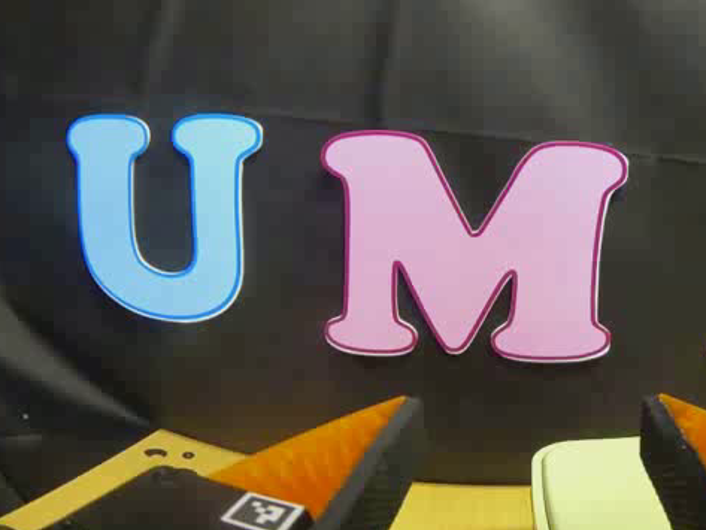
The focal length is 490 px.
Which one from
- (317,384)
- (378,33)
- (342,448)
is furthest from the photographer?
(317,384)

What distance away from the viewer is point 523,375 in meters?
0.570

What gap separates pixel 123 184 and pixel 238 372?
13.26 inches

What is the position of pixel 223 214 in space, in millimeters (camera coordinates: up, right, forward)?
(67, -173, 613)

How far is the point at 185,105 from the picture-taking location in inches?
23.86

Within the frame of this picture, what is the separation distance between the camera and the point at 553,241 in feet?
1.660

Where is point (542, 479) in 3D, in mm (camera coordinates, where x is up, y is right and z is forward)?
(-204, 132, 332)

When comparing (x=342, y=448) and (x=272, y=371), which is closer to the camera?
(x=342, y=448)

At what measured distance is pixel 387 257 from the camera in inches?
22.31

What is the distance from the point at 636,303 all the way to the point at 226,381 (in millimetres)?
589

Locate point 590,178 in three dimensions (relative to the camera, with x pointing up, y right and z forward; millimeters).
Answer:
(107, 261, 474)

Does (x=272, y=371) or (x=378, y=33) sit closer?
(x=378, y=33)

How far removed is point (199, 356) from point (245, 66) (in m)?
0.460

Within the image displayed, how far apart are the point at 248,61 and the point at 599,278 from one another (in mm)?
543

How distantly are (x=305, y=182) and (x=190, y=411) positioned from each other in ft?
1.617

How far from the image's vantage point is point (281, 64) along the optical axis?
56.3 centimetres

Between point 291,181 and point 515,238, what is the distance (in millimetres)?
281

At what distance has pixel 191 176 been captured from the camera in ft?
2.021

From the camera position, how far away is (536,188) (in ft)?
1.630

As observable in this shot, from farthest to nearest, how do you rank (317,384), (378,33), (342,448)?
(317,384), (378,33), (342,448)

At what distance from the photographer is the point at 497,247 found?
526 millimetres

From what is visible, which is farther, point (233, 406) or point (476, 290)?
point (233, 406)

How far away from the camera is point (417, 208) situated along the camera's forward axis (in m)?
0.542
